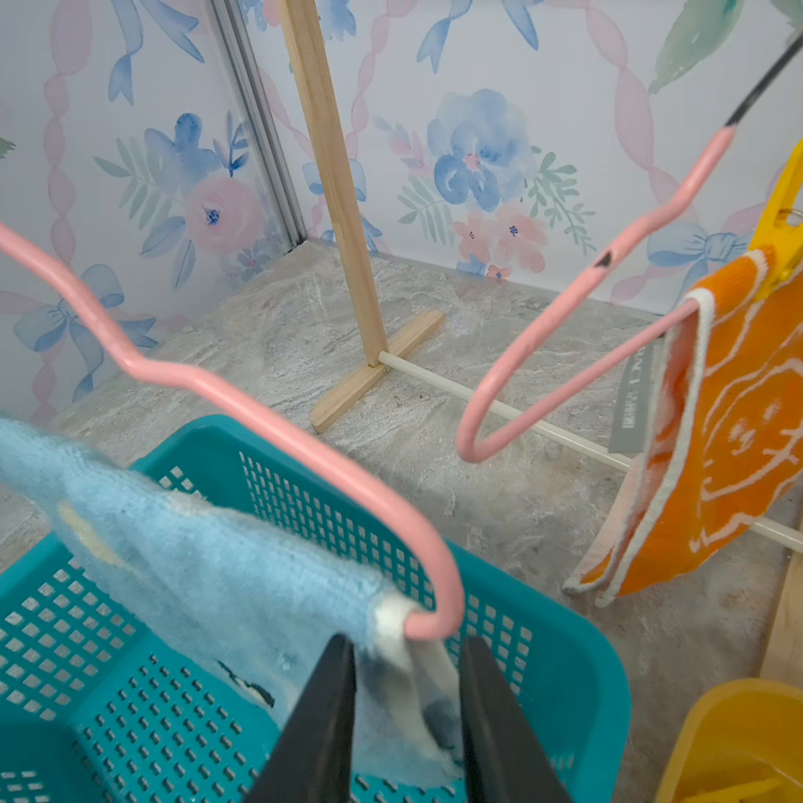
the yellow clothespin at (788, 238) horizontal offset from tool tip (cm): 15 to the right
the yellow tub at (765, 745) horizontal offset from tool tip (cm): 19 to the right
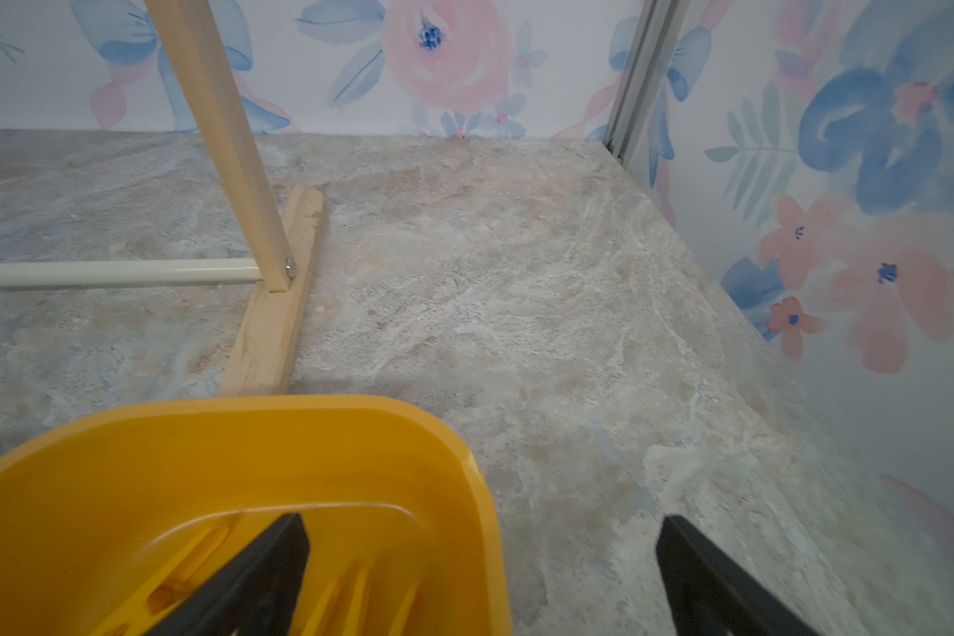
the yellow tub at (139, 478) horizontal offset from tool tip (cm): 14 to the left
